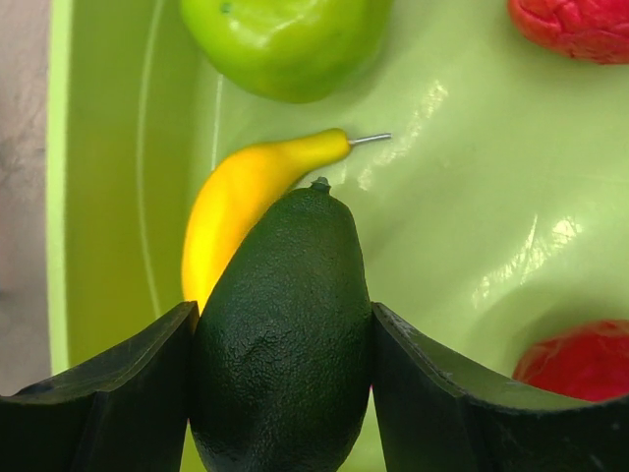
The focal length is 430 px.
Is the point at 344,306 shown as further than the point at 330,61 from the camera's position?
No

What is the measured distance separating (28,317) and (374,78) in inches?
9.67

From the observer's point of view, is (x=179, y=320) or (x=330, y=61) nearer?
(x=179, y=320)

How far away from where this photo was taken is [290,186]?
0.654ft

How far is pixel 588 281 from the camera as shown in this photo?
0.636 ft

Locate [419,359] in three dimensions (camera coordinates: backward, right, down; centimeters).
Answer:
(-9.4, 2.3, 2.7)

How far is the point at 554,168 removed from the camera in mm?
190

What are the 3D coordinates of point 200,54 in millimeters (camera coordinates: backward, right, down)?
(-200, -54, -86)

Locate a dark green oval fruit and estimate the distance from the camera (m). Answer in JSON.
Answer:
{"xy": [282, 393], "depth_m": 0.105}

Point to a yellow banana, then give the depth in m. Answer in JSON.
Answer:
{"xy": [244, 210], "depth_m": 0.187}

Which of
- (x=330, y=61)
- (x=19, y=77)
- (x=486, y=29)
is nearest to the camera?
(x=330, y=61)

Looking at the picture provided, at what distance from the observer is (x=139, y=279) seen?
18.8 centimetres

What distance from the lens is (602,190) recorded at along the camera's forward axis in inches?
7.40

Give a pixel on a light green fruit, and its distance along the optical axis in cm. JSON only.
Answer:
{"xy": [288, 39], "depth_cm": 13.9}

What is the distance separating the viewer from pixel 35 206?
0.242 metres

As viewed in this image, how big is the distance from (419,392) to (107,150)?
0.143 m

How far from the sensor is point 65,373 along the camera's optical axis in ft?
0.262

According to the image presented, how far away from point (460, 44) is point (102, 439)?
19.6 cm

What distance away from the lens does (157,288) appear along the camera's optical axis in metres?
0.199

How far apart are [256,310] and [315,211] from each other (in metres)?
0.044
